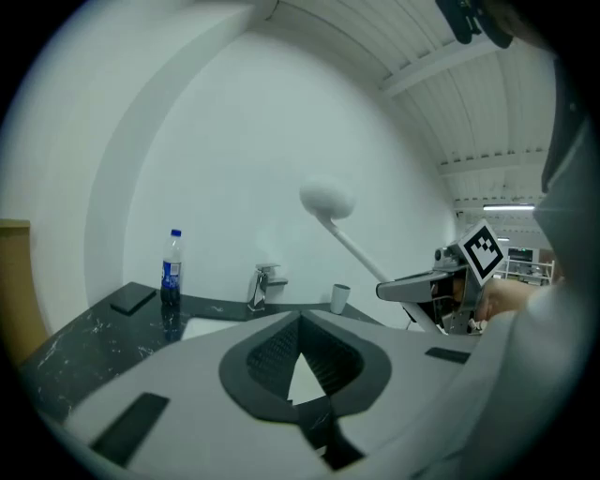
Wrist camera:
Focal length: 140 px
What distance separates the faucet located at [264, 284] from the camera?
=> I'd estimate 548 mm.
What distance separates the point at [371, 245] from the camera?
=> I'd estimate 925 mm.
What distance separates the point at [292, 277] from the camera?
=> I'd estimate 669 mm.
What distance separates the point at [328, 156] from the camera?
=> I'd estimate 725 mm.
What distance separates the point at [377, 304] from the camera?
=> I'd estimate 1025 mm.
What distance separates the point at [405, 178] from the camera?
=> I'd estimate 1137 mm.
